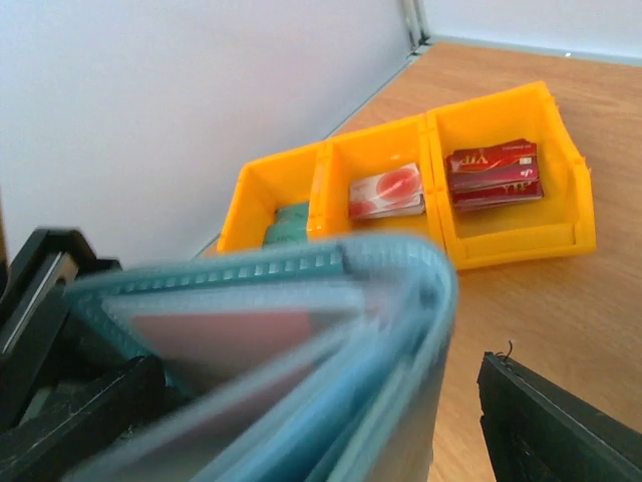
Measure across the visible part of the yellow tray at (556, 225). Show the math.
True size ≈ 36.2 cm
Opposite edges: (229, 210), (585, 164)
Size in the image = sqrt((585 - 229)^2 + (210 - 164)^2) = 359 px
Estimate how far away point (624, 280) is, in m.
0.327
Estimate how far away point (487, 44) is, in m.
0.613
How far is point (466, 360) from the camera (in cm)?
34.0
